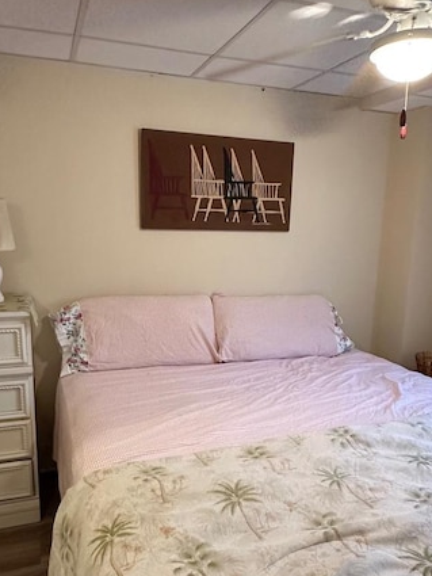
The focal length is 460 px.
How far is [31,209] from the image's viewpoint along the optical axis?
2.51 metres

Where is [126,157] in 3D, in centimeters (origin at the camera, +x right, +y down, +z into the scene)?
(-51, -72, 267)

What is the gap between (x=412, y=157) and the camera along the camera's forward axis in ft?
10.4

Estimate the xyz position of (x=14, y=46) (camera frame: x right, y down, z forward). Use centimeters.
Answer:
(-96, -113, 227)

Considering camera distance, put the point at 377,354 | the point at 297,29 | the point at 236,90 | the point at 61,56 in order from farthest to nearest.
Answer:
1. the point at 377,354
2. the point at 236,90
3. the point at 61,56
4. the point at 297,29

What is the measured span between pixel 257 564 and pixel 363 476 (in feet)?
1.84

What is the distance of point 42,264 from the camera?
2.57m

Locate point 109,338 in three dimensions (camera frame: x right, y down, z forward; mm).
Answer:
(-574, 277, 2439)

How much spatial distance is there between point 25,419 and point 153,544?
4.44ft

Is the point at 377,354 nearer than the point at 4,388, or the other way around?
the point at 4,388

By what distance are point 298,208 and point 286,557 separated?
2.39 m

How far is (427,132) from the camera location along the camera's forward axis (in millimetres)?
3102

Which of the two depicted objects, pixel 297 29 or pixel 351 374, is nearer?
pixel 297 29

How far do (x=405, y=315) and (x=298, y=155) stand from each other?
4.26ft

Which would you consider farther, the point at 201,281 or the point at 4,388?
the point at 201,281

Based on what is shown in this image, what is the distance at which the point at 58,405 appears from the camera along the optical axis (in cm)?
221

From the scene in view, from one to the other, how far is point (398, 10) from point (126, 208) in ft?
5.27

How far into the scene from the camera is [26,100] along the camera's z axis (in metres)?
2.44

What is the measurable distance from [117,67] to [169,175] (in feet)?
2.02

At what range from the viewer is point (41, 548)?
2.04 metres

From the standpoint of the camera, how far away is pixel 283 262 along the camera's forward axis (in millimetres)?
3128

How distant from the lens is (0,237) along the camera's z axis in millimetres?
2174

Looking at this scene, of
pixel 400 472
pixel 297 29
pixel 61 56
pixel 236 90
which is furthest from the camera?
pixel 236 90
